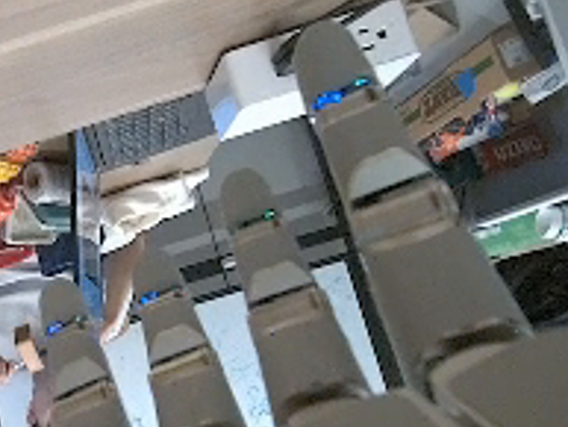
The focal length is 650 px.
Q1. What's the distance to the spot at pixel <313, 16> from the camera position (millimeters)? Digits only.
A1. 541

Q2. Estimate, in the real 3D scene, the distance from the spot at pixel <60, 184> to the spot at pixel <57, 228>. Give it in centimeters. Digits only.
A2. 6.8

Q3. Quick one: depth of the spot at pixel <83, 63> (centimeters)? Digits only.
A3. 44.2

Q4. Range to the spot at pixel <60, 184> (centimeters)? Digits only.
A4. 81.5

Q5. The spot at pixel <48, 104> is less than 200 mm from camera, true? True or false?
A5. False

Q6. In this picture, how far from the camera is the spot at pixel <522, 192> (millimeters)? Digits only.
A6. 2189

